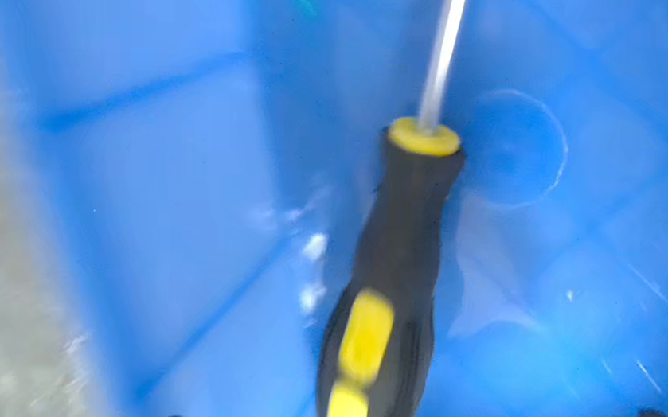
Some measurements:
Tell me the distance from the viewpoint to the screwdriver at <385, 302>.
4.5 inches
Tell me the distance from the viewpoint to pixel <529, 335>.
5.0 inches
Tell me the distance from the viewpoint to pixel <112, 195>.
3.9 inches
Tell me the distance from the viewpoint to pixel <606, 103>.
3.8 inches
